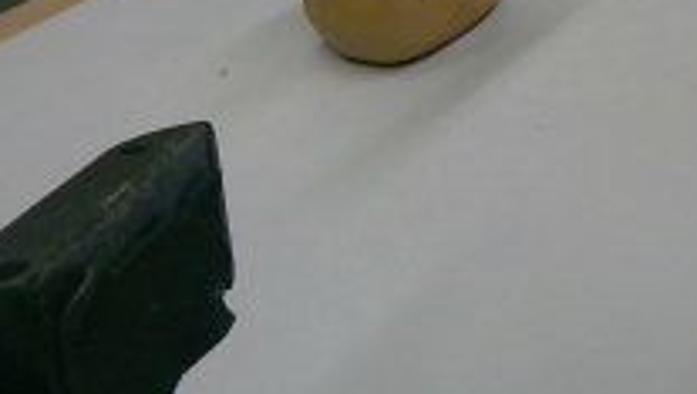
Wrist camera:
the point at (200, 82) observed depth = 32.5 centimetres.
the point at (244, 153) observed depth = 27.6 centimetres.
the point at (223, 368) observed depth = 20.0 centimetres.
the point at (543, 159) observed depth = 22.8 centimetres.
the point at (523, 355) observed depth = 17.6 centimetres.
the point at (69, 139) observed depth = 31.5 centimetres.
